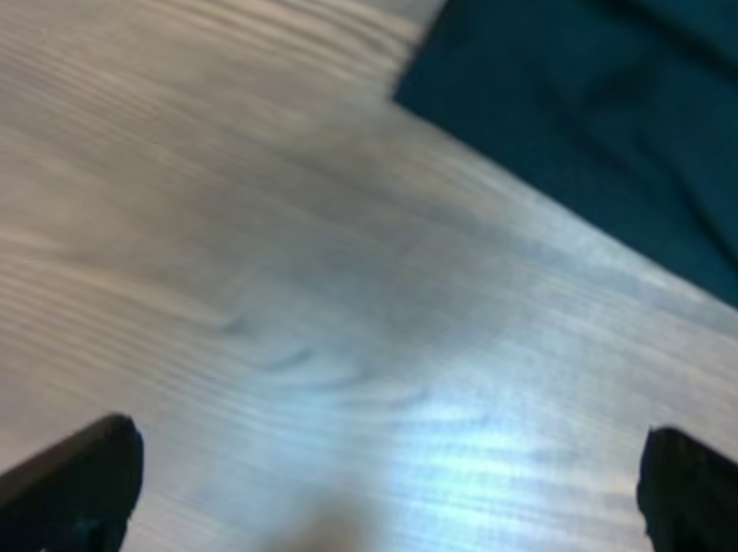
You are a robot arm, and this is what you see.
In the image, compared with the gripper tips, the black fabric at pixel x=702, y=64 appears higher.
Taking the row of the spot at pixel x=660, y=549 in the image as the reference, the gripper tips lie above it.
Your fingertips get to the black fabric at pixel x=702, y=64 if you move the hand 13 cm to the right, 3 cm up and 18 cm forward.
